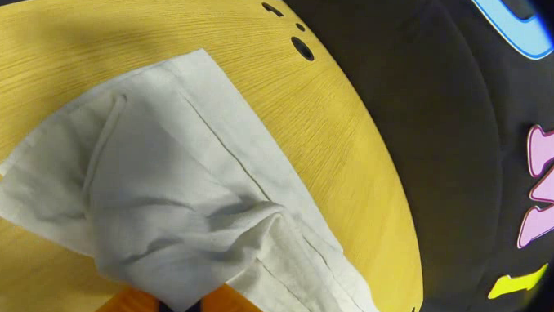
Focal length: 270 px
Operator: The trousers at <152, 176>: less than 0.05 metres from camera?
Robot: No
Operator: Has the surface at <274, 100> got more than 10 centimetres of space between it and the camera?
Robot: Yes
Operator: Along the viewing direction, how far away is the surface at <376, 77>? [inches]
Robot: 17.5 inches
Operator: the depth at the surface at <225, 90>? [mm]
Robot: 200 millimetres
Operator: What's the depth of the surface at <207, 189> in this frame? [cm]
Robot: 15.2 centimetres
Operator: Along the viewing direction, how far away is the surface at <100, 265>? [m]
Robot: 0.092 metres
